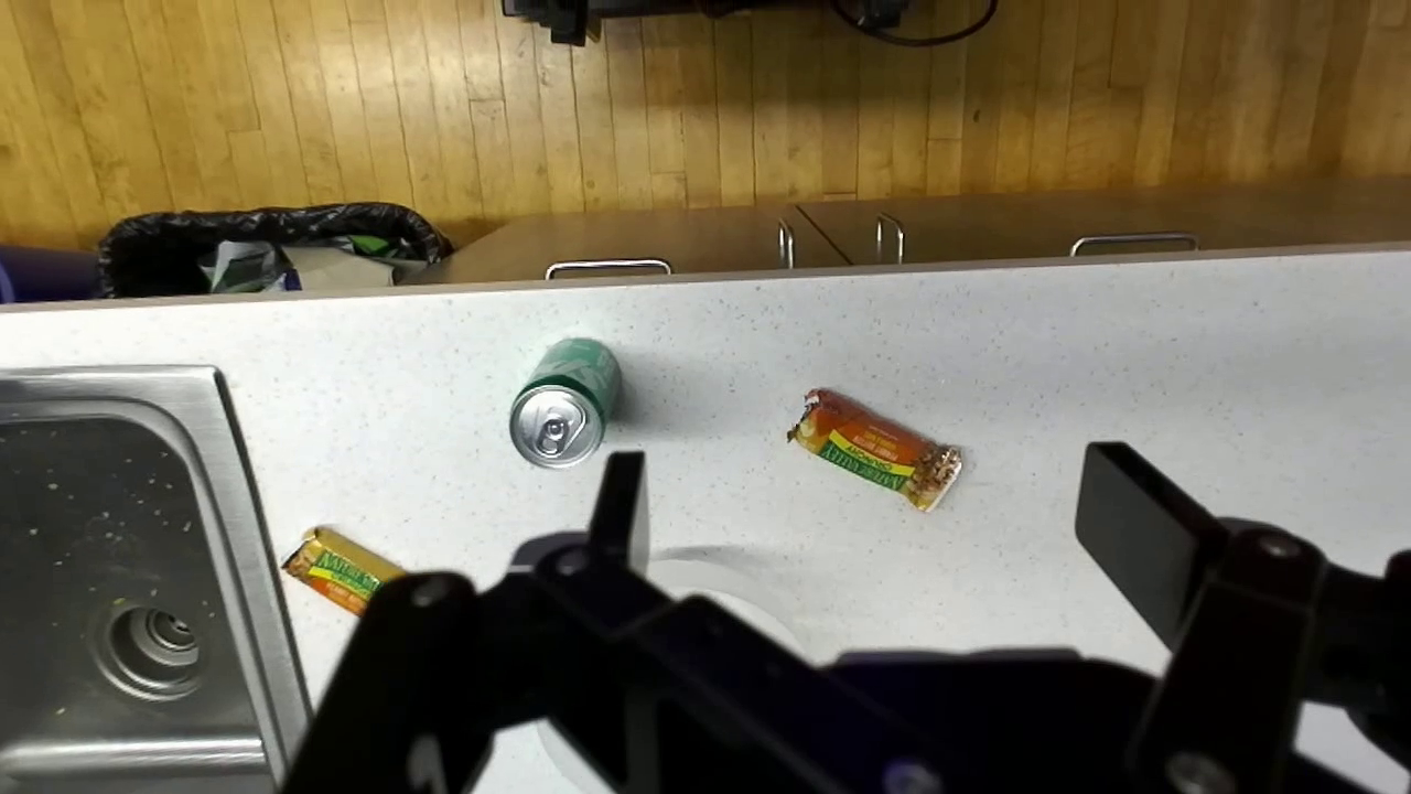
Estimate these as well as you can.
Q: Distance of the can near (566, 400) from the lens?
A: 47.4 cm
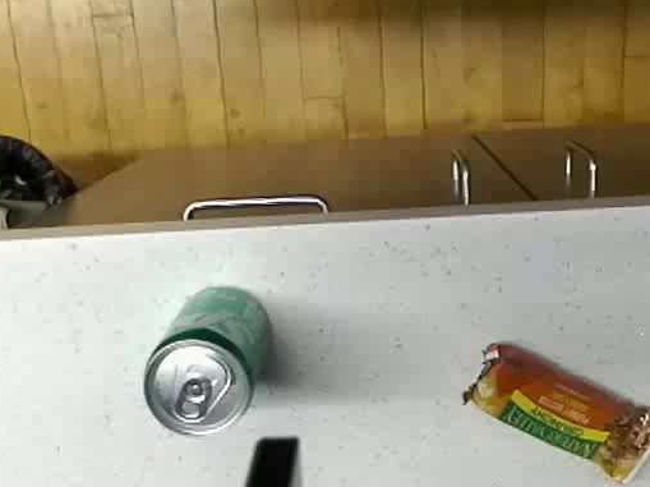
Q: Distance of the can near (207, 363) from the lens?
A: 47.9 cm
